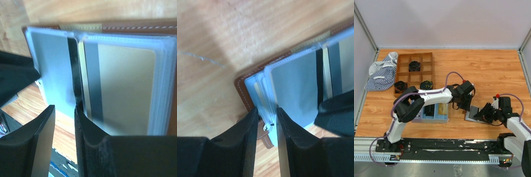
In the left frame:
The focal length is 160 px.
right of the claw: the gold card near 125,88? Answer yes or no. yes
